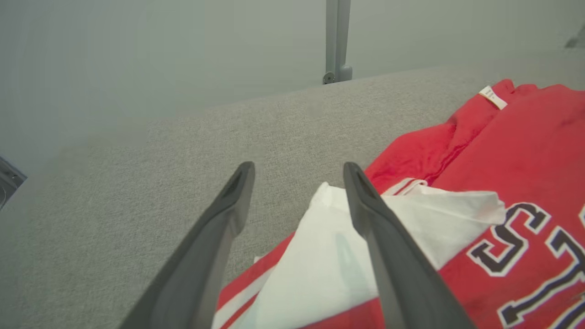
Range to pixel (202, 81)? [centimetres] 59.3 centimetres
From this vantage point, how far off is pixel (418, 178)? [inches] 6.7 inches
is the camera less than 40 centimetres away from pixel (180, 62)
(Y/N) N
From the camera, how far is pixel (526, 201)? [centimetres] 14.3 centimetres
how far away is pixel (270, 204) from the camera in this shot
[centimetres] 19.4 centimetres
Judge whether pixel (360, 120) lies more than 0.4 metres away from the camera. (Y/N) N
